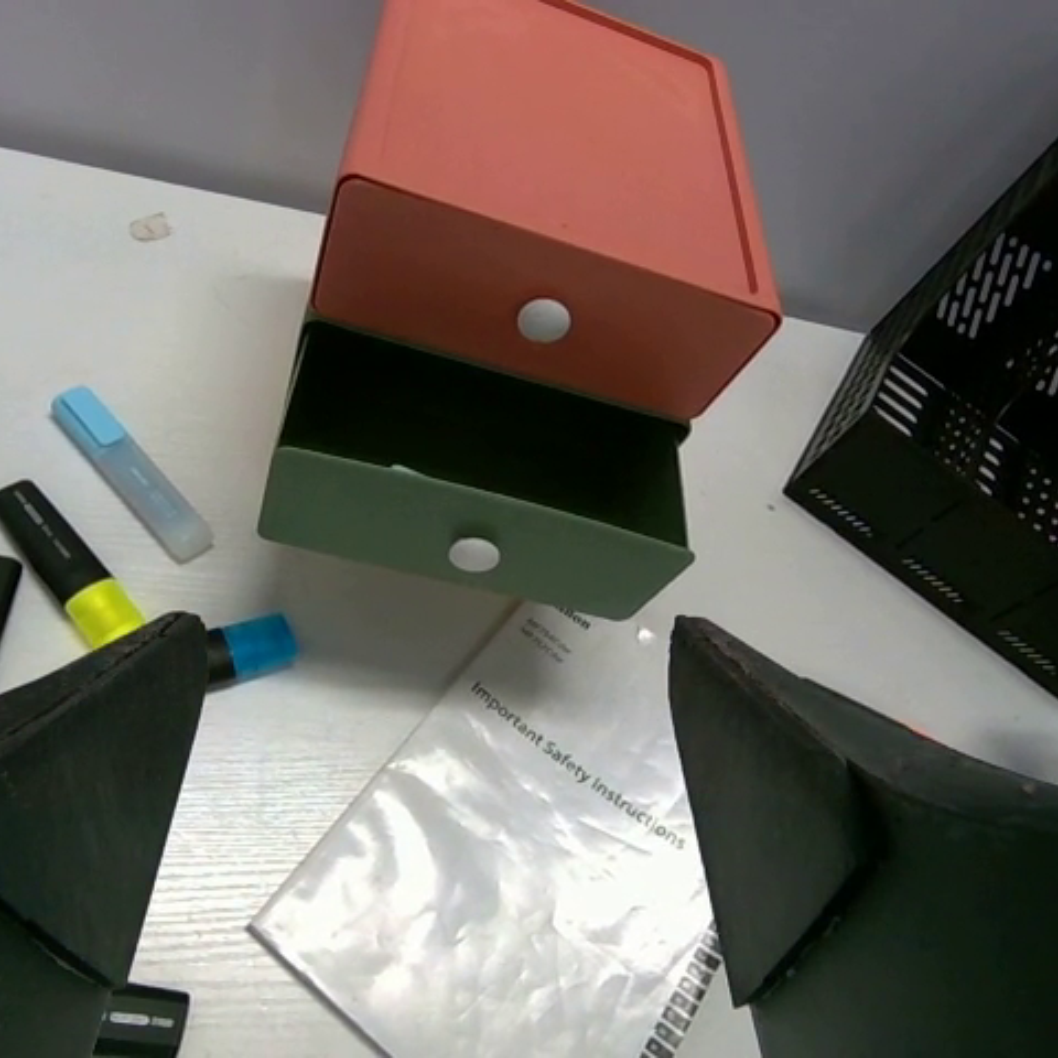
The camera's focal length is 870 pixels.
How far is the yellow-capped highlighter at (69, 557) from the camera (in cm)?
38.8
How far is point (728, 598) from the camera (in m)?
0.561
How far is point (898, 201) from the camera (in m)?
0.686
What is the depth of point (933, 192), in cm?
68.2
